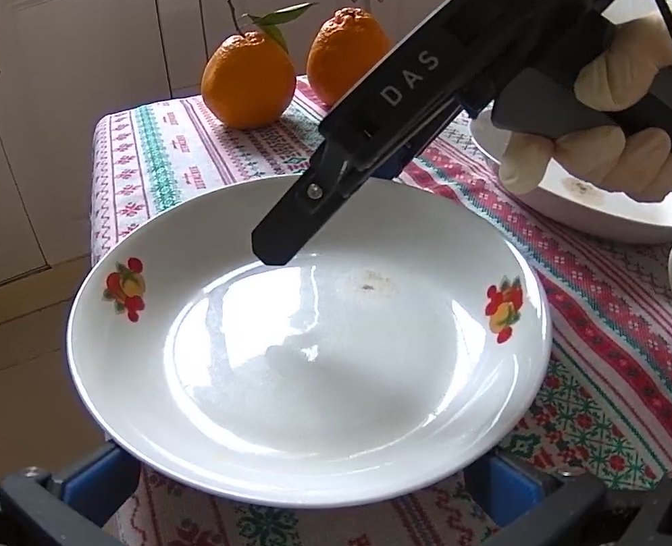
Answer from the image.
Please compute the straight-line distance between the spot at (x=551, y=377) and the spot at (x=466, y=534). (in metres) Format: JSON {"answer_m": 0.08}
Which of the spot at (x=93, y=312) and the spot at (x=466, y=534) is at the greater distance from the camera? Format: JSON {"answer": "spot at (x=93, y=312)"}
Depth of the spot at (x=182, y=296) from the viewer, in metres? Format: JSON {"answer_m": 0.20}
The spot at (x=614, y=515) or the spot at (x=551, y=377): which one is farther away from the camera? Format: JSON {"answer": "spot at (x=551, y=377)"}
